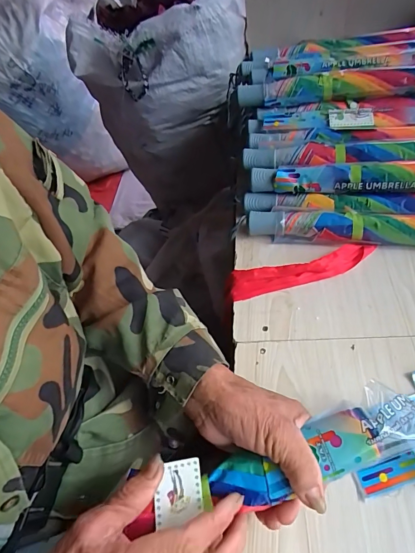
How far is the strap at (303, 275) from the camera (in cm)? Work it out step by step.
Opposite edges: (231, 284), (373, 251)
Physical size ~ 21.2 cm
Apparent size = sqrt((373 - 231)**2 + (284 - 251)**2) = 146 px
Focal length ~ 350 px
Depth = focal length * physical size / apparent size = 350 * 21.2 / 146 = 50.8 cm
